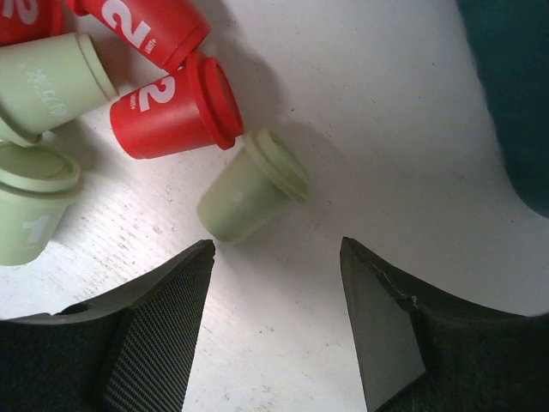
From the viewpoint of this photo, pixel (461, 132) is 15.9 centimeters away.
The camera sees pixel (283, 336) at a depth of 17.6 centimeters.
The camera depth at pixel (342, 136) is 15.3 centimeters.
